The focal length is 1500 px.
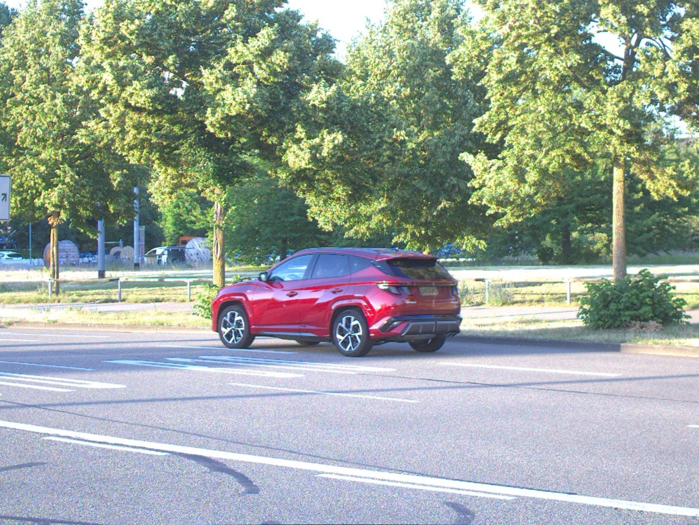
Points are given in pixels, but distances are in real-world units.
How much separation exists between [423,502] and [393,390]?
24.8ft

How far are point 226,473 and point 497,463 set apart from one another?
6.59 ft

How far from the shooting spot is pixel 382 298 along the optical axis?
2222 cm

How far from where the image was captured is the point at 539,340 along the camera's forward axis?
25.5 meters

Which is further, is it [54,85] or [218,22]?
[54,85]

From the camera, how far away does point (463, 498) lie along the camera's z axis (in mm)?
9460

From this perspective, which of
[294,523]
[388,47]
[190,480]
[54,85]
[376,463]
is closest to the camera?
[294,523]

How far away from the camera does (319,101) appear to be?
3206 centimetres

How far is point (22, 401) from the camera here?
1541 cm

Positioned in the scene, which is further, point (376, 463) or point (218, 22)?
point (218, 22)

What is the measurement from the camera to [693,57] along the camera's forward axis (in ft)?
82.4

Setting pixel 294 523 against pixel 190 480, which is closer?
pixel 294 523

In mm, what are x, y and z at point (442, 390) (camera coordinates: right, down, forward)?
(1049, 1433, 16860)

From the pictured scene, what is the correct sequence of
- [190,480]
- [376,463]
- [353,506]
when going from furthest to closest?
[376,463]
[190,480]
[353,506]

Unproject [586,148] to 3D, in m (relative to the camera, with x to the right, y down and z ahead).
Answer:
(4.42, -2.12, 27.95)

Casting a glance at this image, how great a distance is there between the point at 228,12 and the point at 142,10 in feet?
7.32

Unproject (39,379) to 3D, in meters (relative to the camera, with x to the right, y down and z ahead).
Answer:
(-3.73, 1.39, 17.93)

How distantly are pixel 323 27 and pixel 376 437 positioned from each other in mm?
21893

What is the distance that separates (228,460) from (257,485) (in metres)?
1.23

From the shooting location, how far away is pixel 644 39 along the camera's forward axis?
89.1 ft

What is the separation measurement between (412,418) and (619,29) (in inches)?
507

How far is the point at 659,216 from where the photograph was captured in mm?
63729

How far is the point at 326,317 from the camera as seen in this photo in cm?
2310
